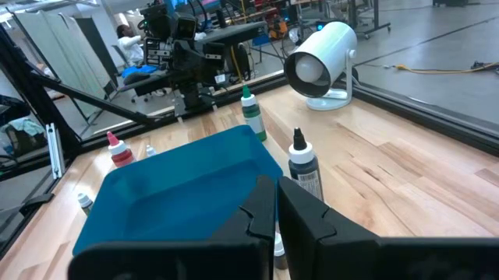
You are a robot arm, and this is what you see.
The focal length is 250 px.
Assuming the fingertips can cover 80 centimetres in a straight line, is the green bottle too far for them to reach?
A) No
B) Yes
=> A
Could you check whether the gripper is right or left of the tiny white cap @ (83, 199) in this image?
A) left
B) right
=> B
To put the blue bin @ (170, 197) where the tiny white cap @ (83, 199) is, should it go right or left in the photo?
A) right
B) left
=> B
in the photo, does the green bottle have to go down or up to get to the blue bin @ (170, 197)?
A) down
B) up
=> A
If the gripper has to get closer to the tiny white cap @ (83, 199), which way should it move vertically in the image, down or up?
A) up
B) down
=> B
